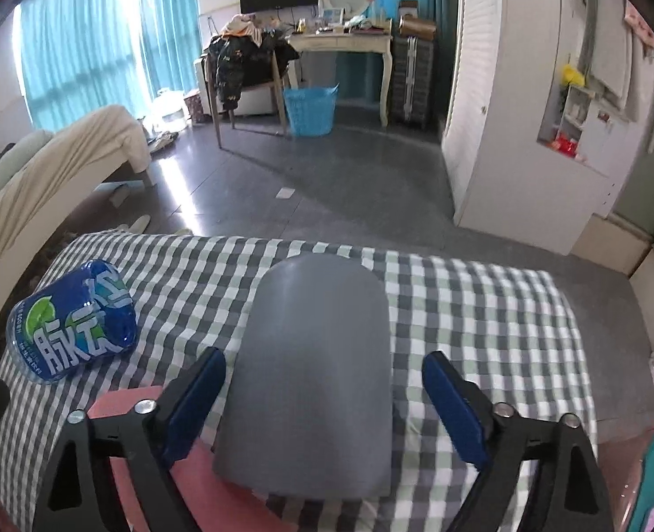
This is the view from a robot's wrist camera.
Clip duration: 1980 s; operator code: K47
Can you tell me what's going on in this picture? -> A gripper with two dark, blue-padded jaws hovers over a checked cloth holding a blue package and a grey rounded object, with a bedroom in the background.
If I'm looking through this camera, how far away is the checked tablecloth near (480, 307)? (Unit: cm) -> About 17.3 cm.
What's the depth of point (442, 312) in this frame? (Unit: cm) -> About 17.1 cm.
I wonder if point (286, 132) is further away from the camera than point (242, 457). (Y/N) -> Y.
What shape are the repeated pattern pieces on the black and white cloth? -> Squares
Quick one: depth of the point near (317, 369)? (Unit: cm) -> About 8.6 cm.
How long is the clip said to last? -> 1980 s
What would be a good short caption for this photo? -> Gripper above a checked cloth
